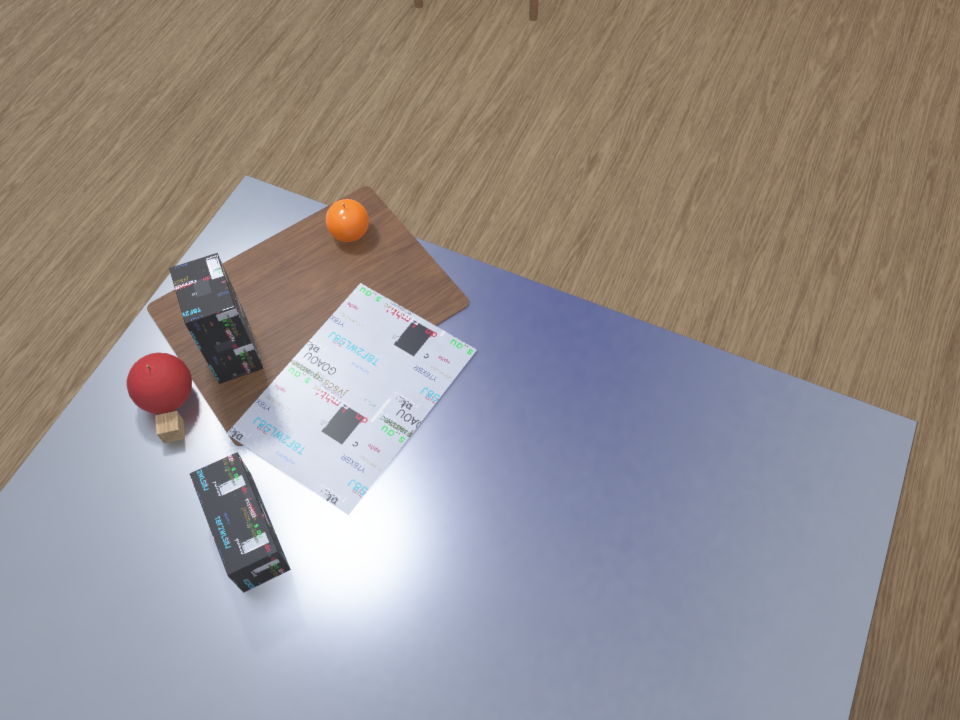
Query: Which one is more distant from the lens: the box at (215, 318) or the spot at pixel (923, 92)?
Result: spot at pixel (923, 92)
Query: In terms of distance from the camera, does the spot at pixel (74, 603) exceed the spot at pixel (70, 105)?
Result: No.
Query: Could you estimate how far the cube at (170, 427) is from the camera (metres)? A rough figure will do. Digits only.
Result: 1.15
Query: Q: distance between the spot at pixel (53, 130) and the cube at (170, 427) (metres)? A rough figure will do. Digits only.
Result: 1.84
